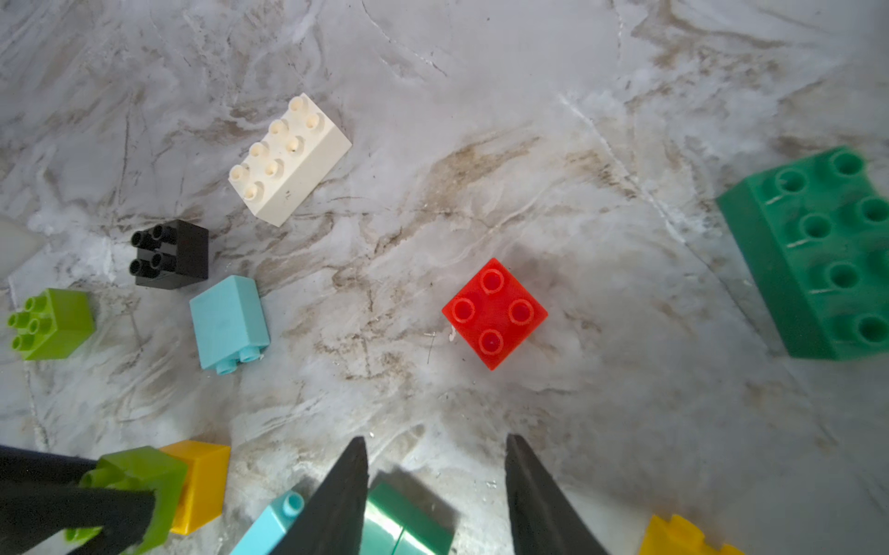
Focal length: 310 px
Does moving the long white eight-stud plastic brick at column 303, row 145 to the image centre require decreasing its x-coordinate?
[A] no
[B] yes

A

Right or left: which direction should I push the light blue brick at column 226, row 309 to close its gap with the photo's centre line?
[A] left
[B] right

B

